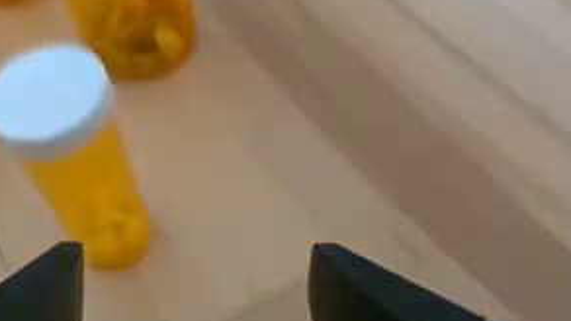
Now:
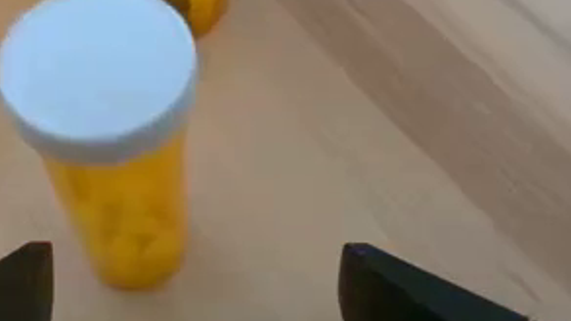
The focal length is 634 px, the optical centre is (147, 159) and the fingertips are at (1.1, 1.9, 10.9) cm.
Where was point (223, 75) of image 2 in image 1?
[190, 102]
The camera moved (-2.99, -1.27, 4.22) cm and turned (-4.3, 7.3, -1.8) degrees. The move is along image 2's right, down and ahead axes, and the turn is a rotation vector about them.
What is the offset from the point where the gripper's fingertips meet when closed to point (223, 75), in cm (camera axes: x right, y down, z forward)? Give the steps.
Same point in image 1: (190, 102)
Lens distortion: small
Without the rotation = (190, 102) rotated by (4.3, -7.3, 1.8) degrees = (112, 54)
Shift in x = 112 - 223 = -111 px
Pixels from centre = 112 - 147 = -35 px
Depth = (focal length * move right - pixels from centre * move ahead) / shift = (634 * (-2.99) - (-35) * 4.22) / (-111) = (-1895.66 - (-147.7)) / (-111) = -1747.96 / (-111) = 15.7 cm
Right of the camera = (x - centre x) * depth / focal length = (223 - 147) * 15.7 / 634 = 1.9 cm
Down from the camera = (y - centre y) * depth / focal length = (75 - 159) * 15.7 / 634 = -2.1 cm
From the fingertips = (right, down, depth) - fingertips = (1.9, -2.1, 15.7) - (1.1, 1.9, 10.9) = (0.8, -4.0, 4.8) cm
Between the fingers? no
